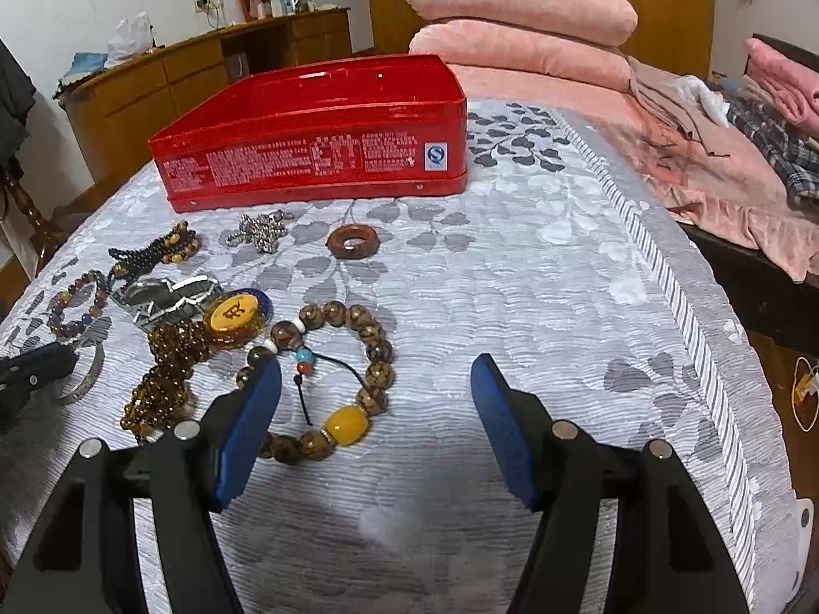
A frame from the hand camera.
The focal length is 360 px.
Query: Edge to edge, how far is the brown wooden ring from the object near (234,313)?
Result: ~5.1 centimetres
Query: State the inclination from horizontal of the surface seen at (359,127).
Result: ~88 degrees
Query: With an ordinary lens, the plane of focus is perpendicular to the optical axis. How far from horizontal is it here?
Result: ~42 degrees
